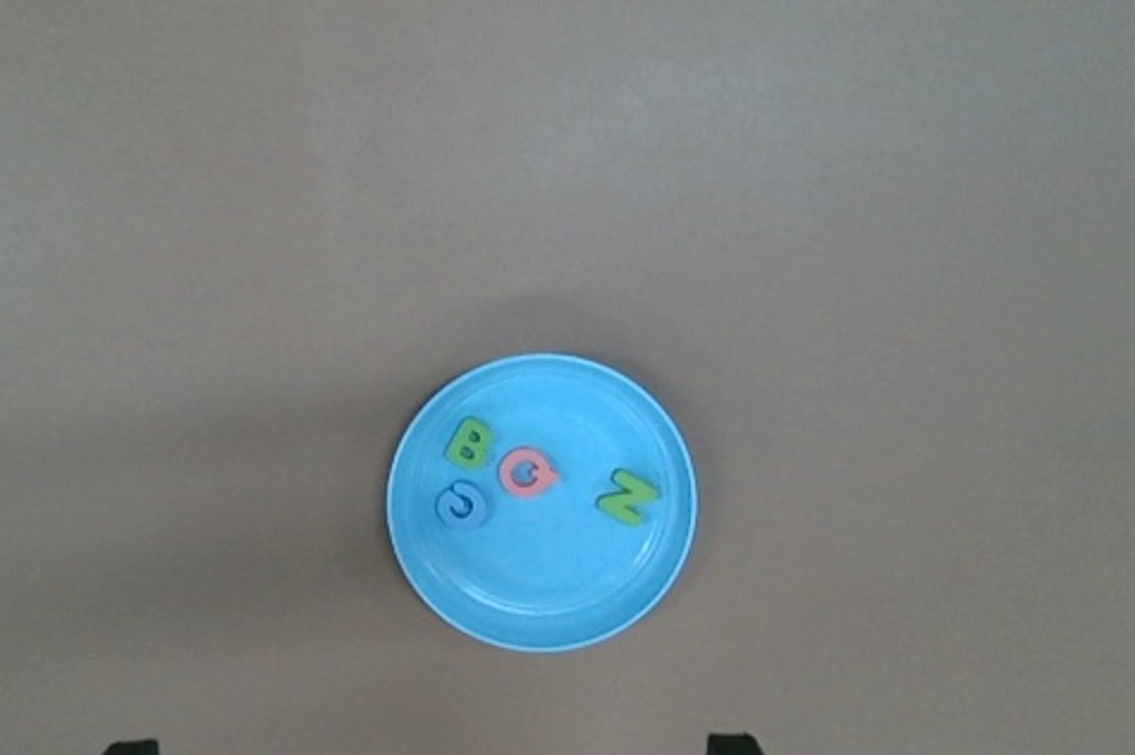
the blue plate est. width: 8 inches.
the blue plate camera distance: 24 inches.
